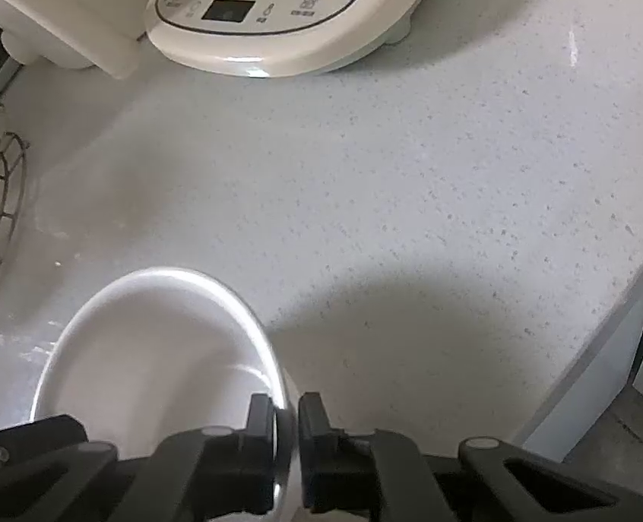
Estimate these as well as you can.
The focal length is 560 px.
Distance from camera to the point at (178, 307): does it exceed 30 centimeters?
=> no
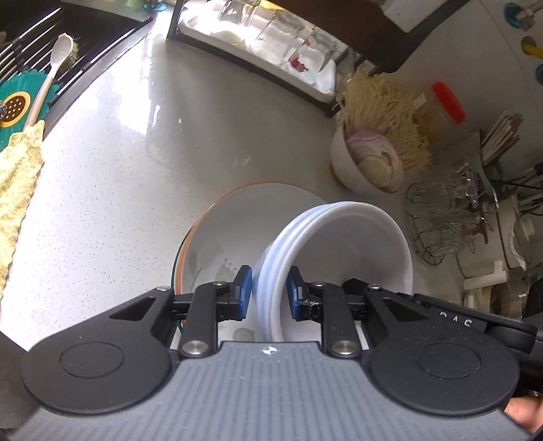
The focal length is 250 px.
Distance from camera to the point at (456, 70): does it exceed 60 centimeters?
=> no
